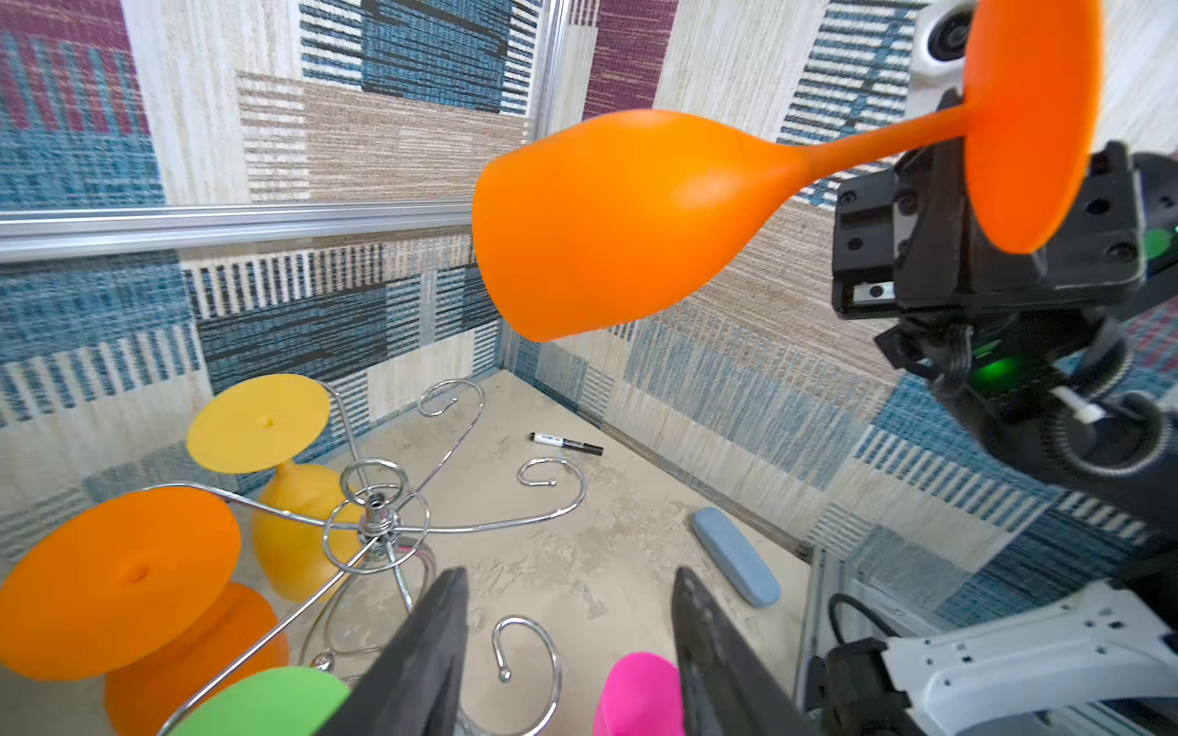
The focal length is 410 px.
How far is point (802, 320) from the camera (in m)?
0.643
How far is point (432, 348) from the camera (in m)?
0.829
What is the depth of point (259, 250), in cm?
51.1
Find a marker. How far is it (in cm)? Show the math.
Location: (534, 435)
Endpoints: (529, 435), (603, 451)
Span in pixels = √((603 - 529)² + (451 - 435)²) = 76 px
Actual span ≈ 14.6 cm
Depth = focal length × actual span / span in pixels = 410 × 14.6 / 76 = 78.8 cm
